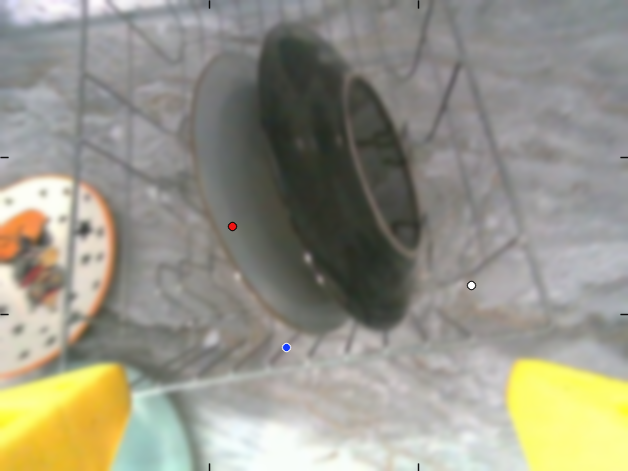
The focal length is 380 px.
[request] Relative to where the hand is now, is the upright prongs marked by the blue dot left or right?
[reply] left
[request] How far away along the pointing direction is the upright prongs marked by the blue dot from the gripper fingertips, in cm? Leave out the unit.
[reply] 21.1
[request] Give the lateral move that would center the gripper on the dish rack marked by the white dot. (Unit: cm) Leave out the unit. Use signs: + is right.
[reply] +14.1
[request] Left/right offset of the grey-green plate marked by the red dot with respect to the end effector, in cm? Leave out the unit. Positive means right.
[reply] -4.4
